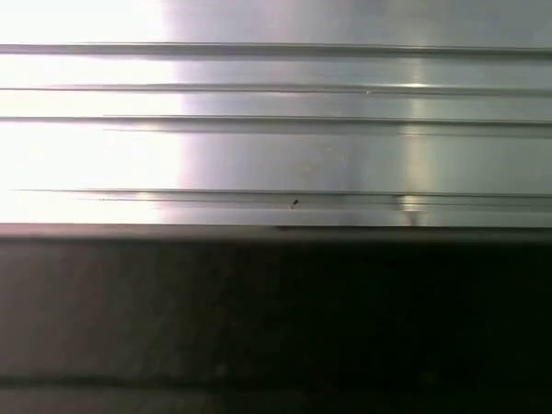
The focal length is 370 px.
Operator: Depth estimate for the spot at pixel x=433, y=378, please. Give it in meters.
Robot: 0.16 meters
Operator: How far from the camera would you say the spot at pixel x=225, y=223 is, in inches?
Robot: 8 inches
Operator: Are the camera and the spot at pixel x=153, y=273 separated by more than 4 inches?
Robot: Yes
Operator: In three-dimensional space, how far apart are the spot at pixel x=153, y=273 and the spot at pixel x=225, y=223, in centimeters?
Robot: 5 centimeters
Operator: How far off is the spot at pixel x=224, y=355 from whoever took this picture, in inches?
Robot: 6 inches
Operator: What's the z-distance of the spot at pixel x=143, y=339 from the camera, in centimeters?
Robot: 16 centimeters
